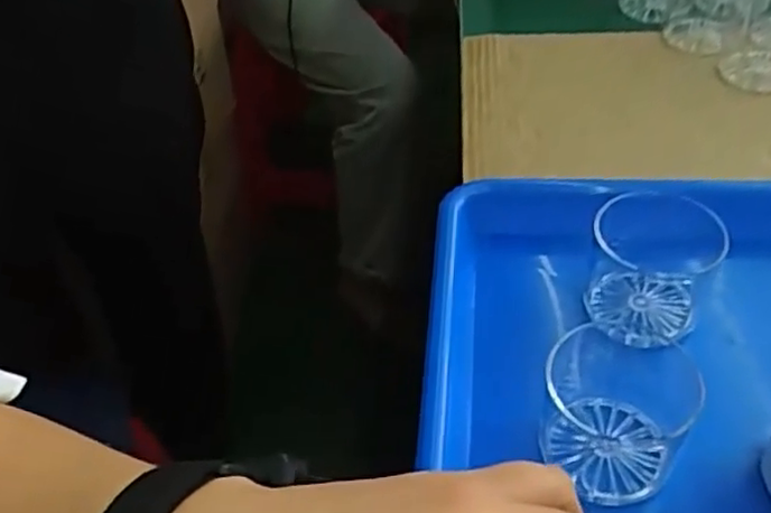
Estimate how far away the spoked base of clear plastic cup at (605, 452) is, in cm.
32.8
